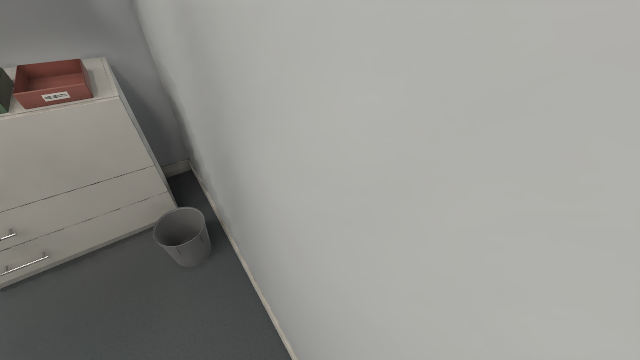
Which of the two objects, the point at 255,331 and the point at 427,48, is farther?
the point at 255,331

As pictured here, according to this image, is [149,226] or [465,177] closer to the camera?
[465,177]

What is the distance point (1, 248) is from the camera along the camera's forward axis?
3.538 ft

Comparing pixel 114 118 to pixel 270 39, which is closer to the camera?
pixel 270 39

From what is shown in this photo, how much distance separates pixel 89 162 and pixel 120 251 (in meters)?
0.613

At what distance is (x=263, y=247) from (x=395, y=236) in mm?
611

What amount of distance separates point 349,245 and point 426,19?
9.18 inches

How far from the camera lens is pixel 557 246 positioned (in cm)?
12.1

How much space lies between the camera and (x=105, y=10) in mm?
1128

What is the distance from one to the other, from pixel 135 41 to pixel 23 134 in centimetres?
66.6

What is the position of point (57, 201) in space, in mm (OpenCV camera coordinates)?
(-1160, 95, 1093)

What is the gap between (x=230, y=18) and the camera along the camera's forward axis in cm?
33.2

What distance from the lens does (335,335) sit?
483 millimetres

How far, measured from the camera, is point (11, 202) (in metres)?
0.995

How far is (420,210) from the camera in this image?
18.4 cm

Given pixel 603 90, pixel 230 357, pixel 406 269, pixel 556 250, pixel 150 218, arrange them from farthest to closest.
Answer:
pixel 150 218, pixel 230 357, pixel 406 269, pixel 556 250, pixel 603 90

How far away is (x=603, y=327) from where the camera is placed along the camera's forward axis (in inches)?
4.63

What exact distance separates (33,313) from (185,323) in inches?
27.81

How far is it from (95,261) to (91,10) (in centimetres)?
125.3

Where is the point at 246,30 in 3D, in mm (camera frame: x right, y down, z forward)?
(-91, -185, 306)

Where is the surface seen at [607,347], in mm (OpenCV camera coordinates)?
(139, 81, 119)

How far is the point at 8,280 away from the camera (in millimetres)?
1182

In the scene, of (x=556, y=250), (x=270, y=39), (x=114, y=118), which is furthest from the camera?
(x=114, y=118)
